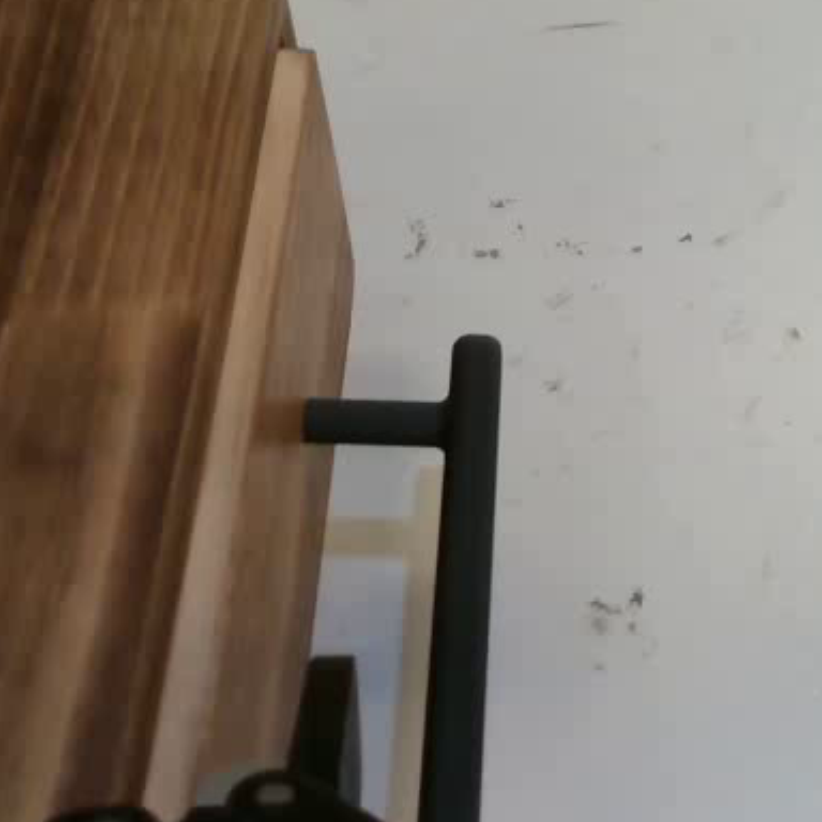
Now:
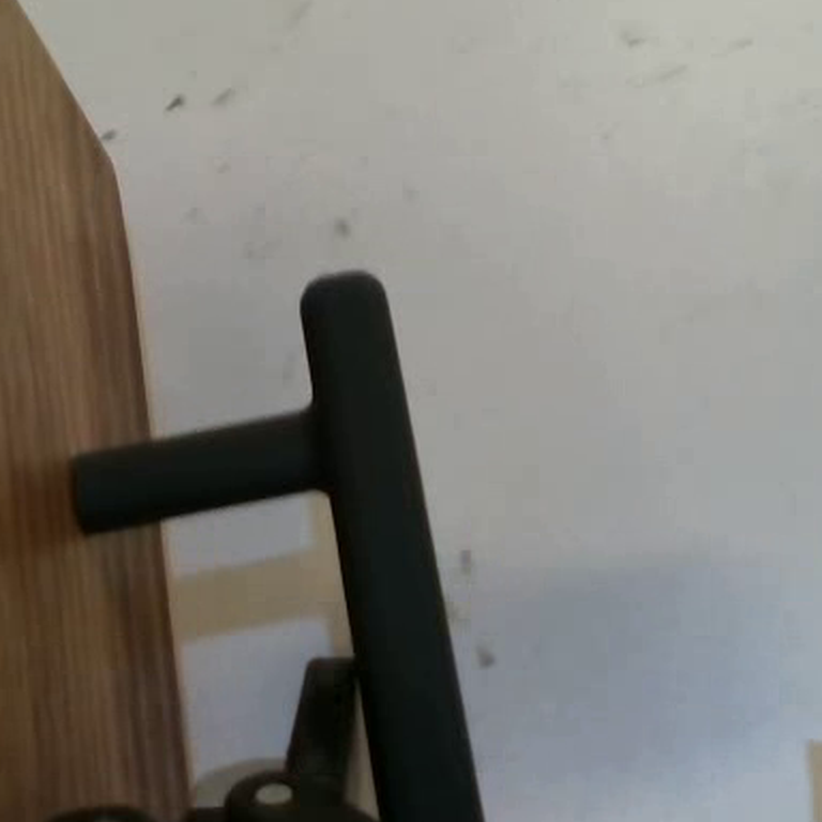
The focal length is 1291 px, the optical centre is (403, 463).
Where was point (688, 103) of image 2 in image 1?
out of view
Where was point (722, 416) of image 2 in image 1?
out of view
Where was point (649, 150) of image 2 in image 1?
out of view
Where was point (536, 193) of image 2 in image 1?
out of view
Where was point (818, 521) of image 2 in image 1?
out of view
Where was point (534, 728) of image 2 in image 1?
out of view
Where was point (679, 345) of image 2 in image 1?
out of view
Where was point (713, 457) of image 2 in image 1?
out of view
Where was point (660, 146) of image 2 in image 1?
out of view
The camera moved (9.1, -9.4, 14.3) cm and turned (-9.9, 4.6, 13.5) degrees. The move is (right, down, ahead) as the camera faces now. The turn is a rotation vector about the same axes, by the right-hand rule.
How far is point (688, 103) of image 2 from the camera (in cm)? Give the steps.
Match in image 1: out of view, so can't triangulate
Estimated depth ≈ 29.5 cm
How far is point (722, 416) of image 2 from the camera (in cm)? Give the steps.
Match in image 1: out of view, so can't triangulate
Estimated depth ≈ 26.9 cm
